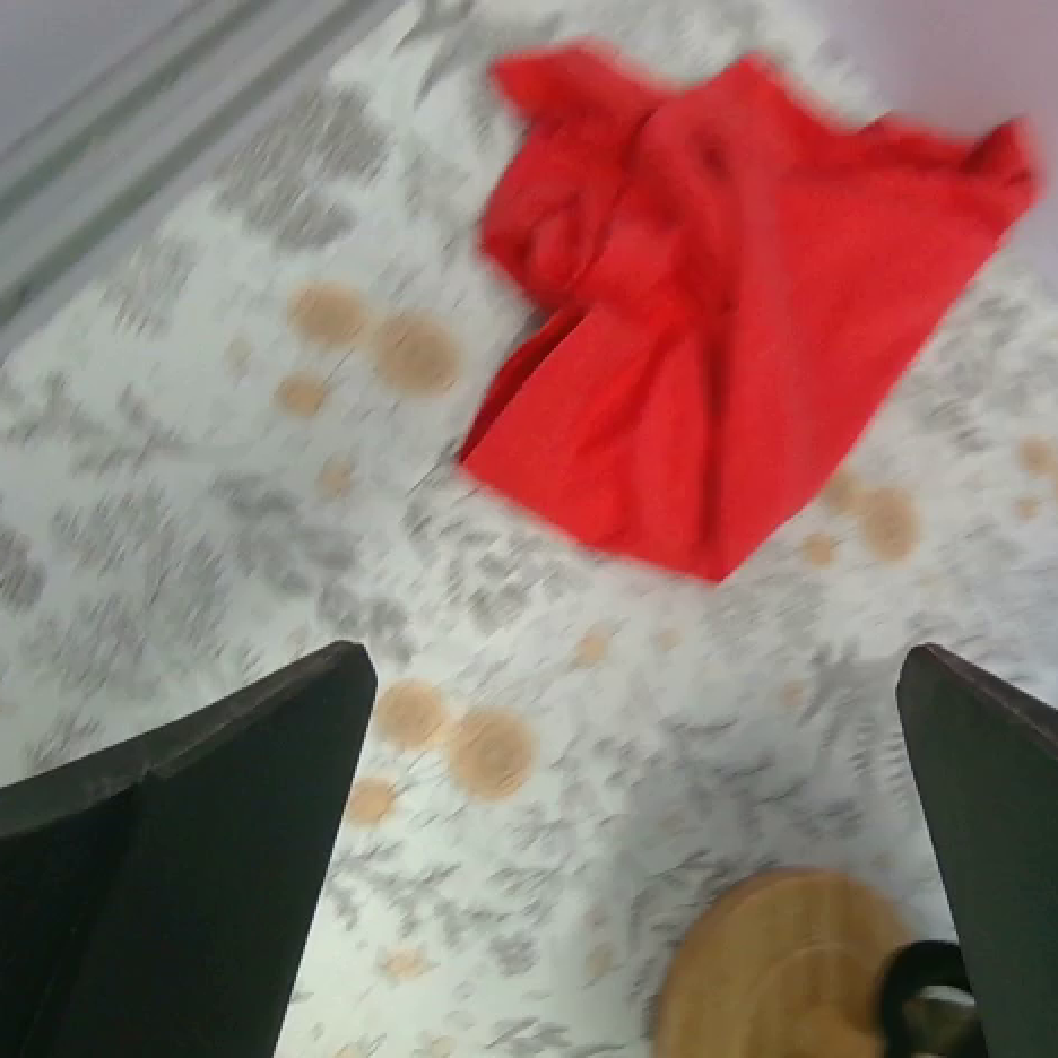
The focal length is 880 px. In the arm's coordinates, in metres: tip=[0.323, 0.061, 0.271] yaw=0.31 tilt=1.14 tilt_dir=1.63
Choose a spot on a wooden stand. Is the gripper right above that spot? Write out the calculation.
Wooden stand: at (767, 1004)
Spot straight below the gripper: (359, 704)
Offset right in the picture ~ 0.187 m
Offset up in the picture ~ -0.135 m
Picture right, in the arm's axes = (cos(yaw), sin(yaw)) = (cos(0.31), sin(0.31)) = (0.952, 0.305)
Picture up, in the arm's axes = (-sin(yaw), cos(yaw)) = (-0.305, 0.952)
Move = offset right * picture right + offset up * picture up = 0.187 * (0.952, 0.305) + (-0.135) * (-0.305, 0.952) = (0.219, -0.071) m
Goal = tip + move = (0.323, 0.061) + (0.219, -0.071) = (0.542, -0.010) m
Length of the move = sqrt(0.219**2 + (-0.071)**2) = 0.230 m
Lined up (within 0.02 m)? 0.230 >= 0.02, so no
